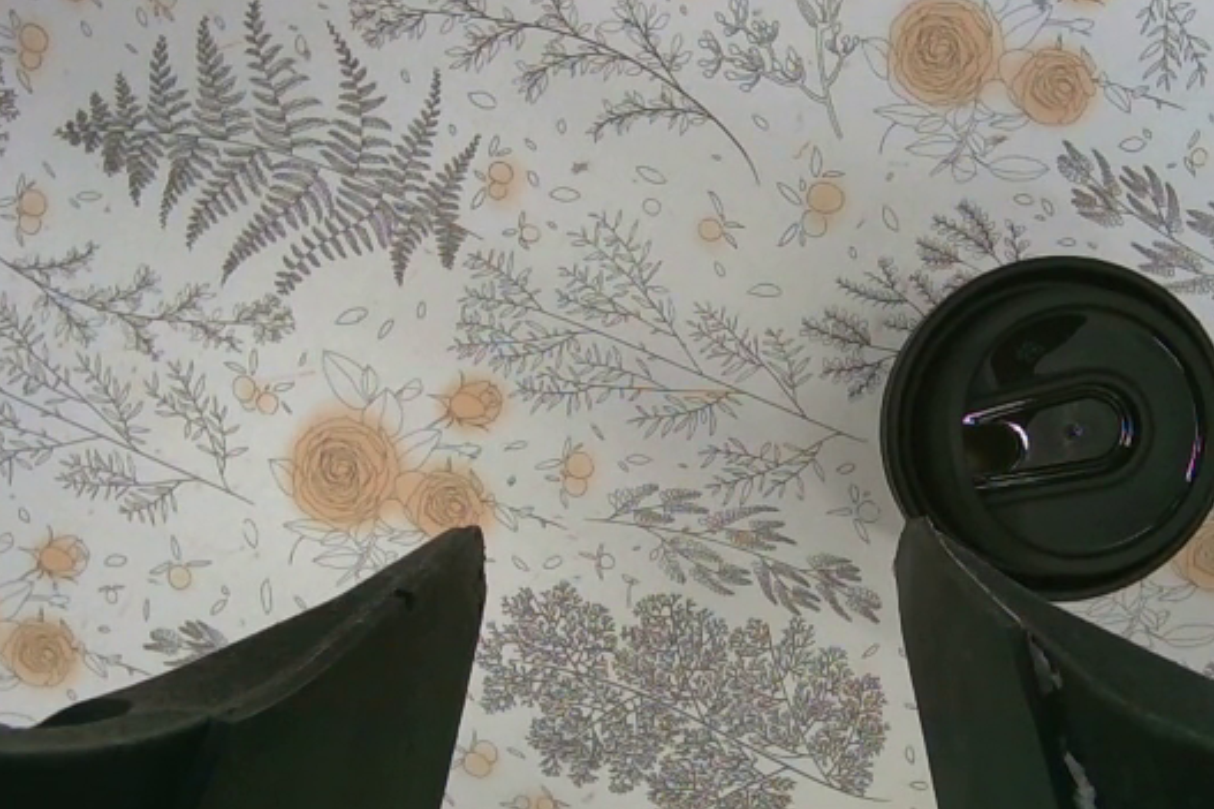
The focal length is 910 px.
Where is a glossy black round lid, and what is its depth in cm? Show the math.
Position in the image: (1058, 399)
Endpoints: (917, 330), (1211, 507)
Size in pixels = sqrt((1211 - 917)^2 + (507 - 330)^2) = 343 px
Physical size ≈ 8.6 cm
Distance = focal length * physical size / size in pixels = 910 * 8.6 / 343 = 22.8 cm
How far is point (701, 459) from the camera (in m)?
0.33
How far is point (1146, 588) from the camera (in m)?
0.33
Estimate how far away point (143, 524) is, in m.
0.34
